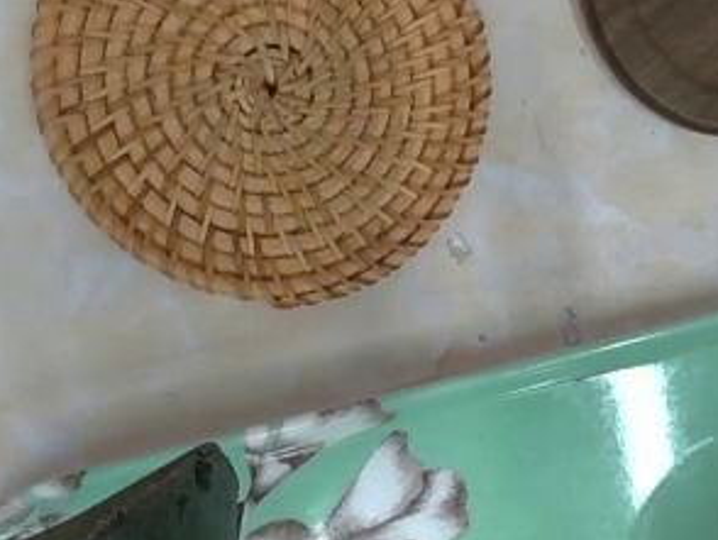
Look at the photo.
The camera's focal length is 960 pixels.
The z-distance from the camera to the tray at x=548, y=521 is 252 millimetres.
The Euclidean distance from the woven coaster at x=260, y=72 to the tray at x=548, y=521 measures 138 millimetres.
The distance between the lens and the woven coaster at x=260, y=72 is 239 millimetres.
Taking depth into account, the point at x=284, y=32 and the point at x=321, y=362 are 81 millimetres apart.
